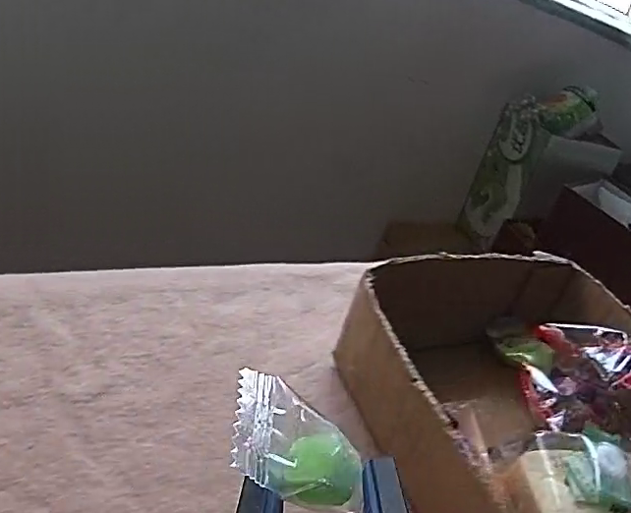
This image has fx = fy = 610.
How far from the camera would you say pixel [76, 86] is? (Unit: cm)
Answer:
Its depth is about 66.2 cm.
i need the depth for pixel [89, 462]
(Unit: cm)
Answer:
About 23.5 cm.
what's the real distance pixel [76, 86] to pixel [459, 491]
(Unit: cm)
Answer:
Estimated: 63.5 cm.
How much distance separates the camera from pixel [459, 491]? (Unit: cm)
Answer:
I'd say 21.2 cm.
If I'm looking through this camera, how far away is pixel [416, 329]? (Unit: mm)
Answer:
That's 334 mm.
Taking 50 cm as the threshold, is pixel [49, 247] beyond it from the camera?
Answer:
yes
